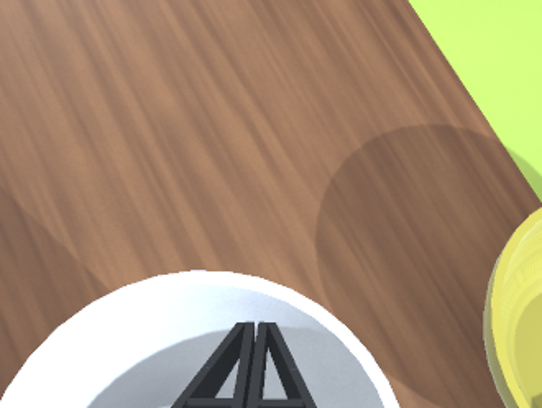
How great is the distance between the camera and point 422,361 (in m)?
0.243

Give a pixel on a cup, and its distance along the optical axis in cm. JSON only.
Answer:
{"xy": [130, 387], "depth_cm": 19.6}

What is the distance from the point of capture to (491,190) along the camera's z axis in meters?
0.274

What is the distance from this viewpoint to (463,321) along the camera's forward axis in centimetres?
25.1

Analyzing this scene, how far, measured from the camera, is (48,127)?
0.252 meters

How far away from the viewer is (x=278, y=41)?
282 millimetres

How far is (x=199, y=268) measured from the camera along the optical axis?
24.2 centimetres

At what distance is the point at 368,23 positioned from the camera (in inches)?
11.56

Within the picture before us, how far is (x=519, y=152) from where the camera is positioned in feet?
0.931
